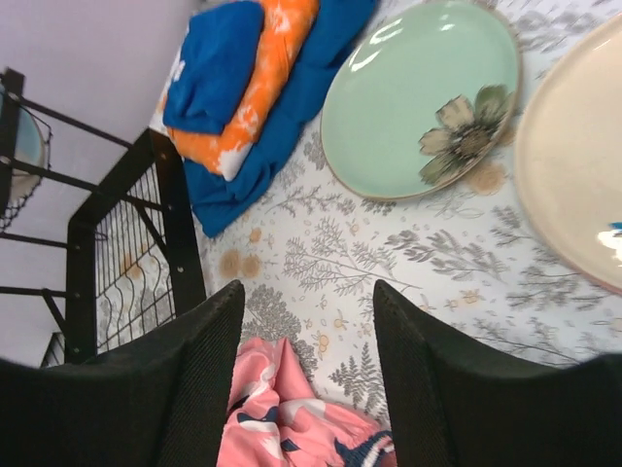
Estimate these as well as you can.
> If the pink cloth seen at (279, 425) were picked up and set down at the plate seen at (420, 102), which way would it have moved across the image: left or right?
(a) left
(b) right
b
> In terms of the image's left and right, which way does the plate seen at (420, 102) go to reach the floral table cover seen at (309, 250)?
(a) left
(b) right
a
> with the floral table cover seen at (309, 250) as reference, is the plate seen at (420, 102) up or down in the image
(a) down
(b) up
b
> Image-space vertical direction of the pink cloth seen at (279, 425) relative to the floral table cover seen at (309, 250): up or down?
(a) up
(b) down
b
